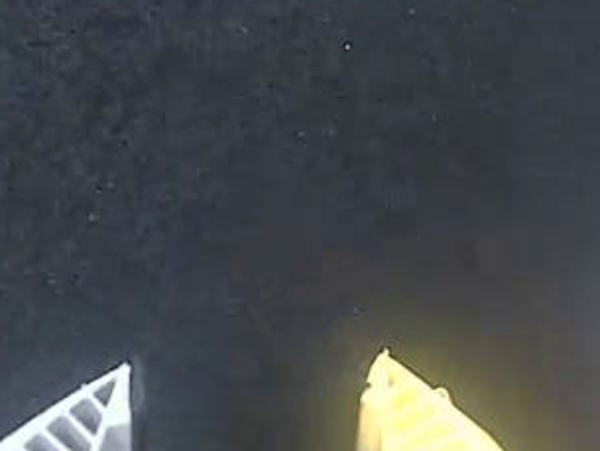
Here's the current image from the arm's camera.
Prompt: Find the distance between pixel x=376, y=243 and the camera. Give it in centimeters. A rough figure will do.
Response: Approx. 22 centimeters.

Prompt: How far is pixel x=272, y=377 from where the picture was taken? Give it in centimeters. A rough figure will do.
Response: Approx. 20 centimeters.

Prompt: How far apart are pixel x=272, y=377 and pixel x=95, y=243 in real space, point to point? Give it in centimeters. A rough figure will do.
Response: Approx. 5 centimeters.

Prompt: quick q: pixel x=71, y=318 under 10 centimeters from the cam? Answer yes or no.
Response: No.

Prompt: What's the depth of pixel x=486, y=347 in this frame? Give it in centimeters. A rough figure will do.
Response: Approx. 22 centimeters.

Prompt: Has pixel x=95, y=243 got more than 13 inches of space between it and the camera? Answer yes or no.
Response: No.

